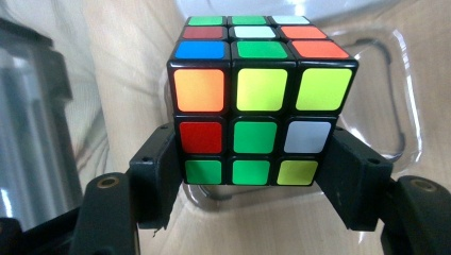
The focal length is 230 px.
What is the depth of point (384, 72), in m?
0.18
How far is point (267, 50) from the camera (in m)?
0.08
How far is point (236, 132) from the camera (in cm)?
8.4
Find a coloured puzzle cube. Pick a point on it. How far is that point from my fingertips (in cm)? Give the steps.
Where the fingertips would meet: at (243, 140), depth ≈ 11.2 cm
Coloured puzzle cube: at (262, 73), depth ≈ 7.2 cm
Ahead = object depth − fingertip depth = 7.2 − 11.2 = -4.0 cm
Right of the fingertips ≈ 0.3 cm
Down from the fingertips ≈ -2.3 cm
Distance = √(ahead² + right² + down²) = √((-4.0)² + 0.3² + (-2.3)²) = 4.6 cm
